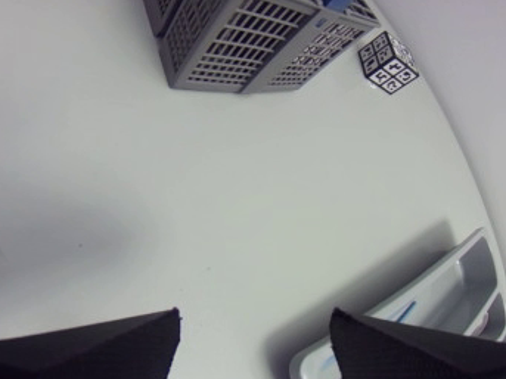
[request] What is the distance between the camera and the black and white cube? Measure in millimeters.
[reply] about 396 millimetres
